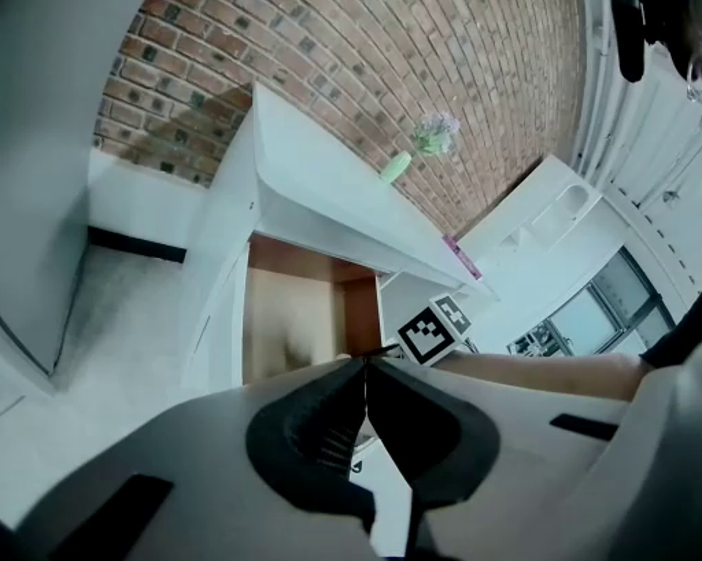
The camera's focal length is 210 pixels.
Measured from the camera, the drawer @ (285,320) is 392mm away.
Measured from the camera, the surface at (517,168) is 1278mm away.
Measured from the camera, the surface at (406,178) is 1005mm away.
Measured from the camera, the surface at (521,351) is 2273mm away.
